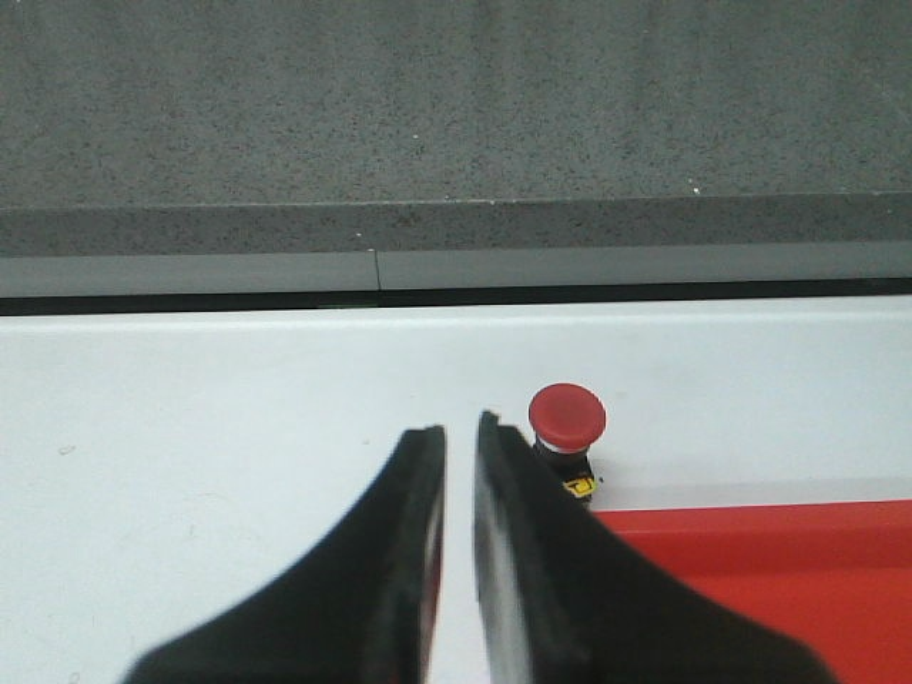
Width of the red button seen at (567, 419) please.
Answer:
3.7 centimetres
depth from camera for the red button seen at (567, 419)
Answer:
34.5 centimetres
